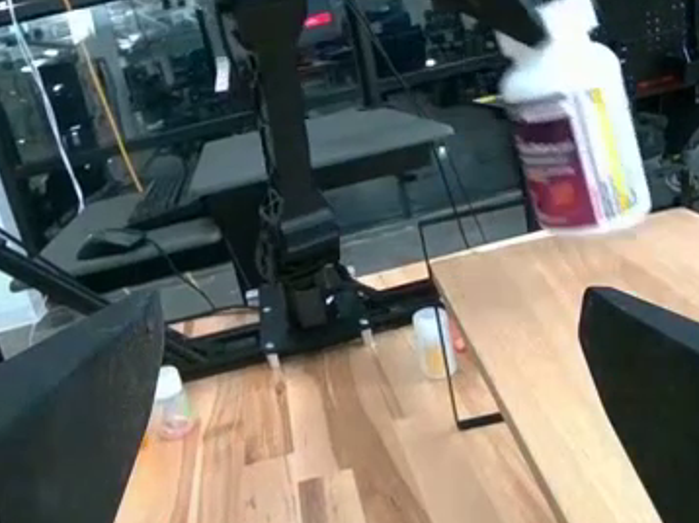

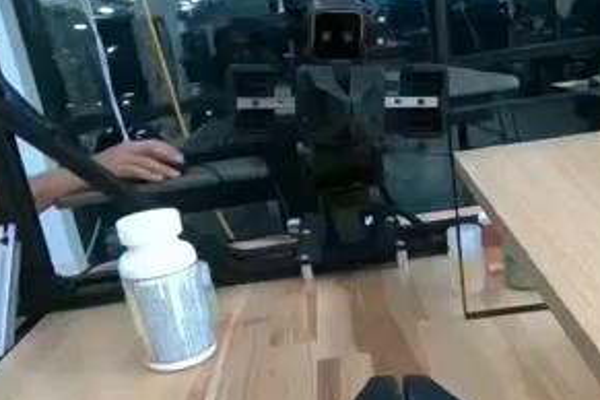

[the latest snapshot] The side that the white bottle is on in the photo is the left.
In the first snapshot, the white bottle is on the right.
